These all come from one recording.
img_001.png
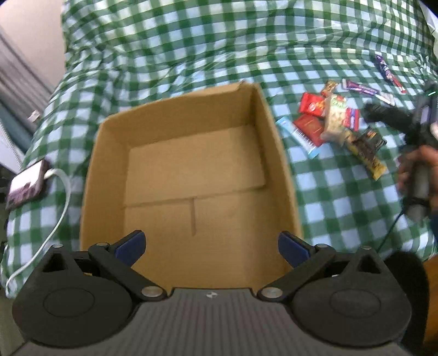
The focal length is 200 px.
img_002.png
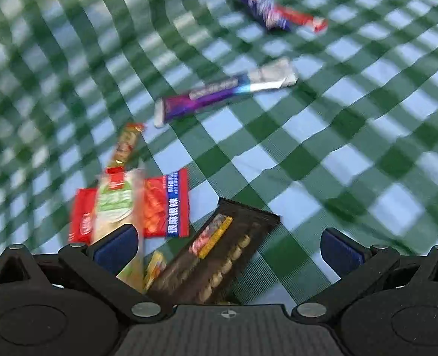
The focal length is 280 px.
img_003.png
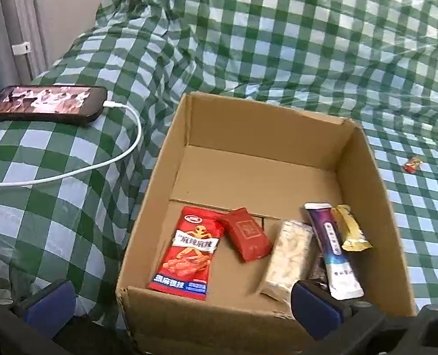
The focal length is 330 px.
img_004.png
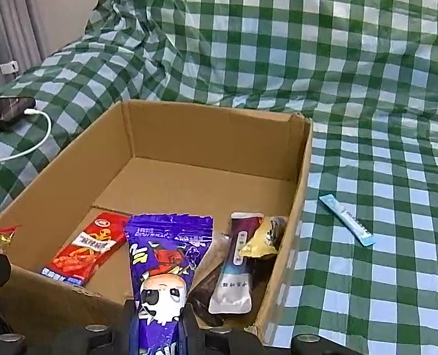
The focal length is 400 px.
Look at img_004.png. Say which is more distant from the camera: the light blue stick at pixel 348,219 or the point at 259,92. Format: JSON {"estimate": "point at 259,92"}
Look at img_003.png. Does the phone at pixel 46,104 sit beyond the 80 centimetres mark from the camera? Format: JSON {"estimate": false}
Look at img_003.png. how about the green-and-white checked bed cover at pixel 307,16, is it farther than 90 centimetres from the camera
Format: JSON {"estimate": false}
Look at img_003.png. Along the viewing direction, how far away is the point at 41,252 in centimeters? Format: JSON {"estimate_cm": 26.3}
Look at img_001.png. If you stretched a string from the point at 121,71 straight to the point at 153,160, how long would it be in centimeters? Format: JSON {"estimate_cm": 30.6}
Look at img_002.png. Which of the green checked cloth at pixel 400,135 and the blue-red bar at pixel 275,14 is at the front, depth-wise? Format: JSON {"estimate": "green checked cloth"}
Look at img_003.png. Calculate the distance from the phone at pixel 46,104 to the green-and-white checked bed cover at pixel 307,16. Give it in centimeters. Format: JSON {"estimate_cm": 59.8}
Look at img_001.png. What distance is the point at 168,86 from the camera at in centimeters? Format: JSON {"estimate_cm": 51.2}
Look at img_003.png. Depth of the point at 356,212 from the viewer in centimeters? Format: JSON {"estimate_cm": 44.9}
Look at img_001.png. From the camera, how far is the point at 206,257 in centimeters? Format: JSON {"estimate_cm": 29.6}
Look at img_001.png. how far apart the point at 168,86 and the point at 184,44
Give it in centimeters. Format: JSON {"estimate_cm": 13.4}
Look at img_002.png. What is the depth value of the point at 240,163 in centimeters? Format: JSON {"estimate_cm": 25.0}
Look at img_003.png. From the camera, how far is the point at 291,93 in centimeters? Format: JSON {"estimate_cm": 75.7}
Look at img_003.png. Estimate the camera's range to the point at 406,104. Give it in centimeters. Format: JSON {"estimate_cm": 73.4}
